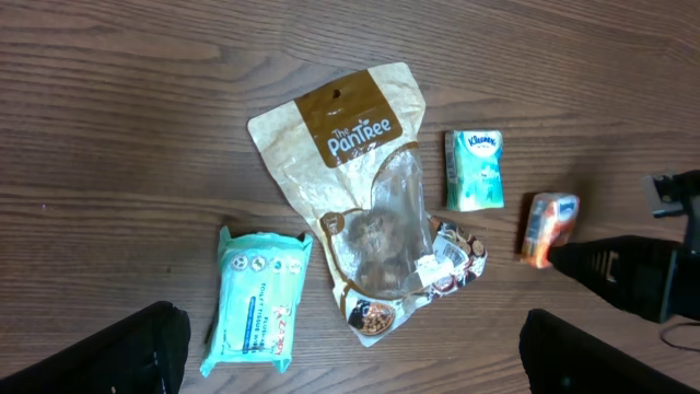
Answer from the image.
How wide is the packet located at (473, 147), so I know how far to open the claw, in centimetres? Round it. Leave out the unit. 5
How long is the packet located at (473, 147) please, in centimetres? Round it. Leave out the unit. 7
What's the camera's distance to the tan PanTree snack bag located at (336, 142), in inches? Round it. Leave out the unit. 11
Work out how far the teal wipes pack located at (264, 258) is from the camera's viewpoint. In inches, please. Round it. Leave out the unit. 12
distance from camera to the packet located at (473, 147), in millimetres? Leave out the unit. 323
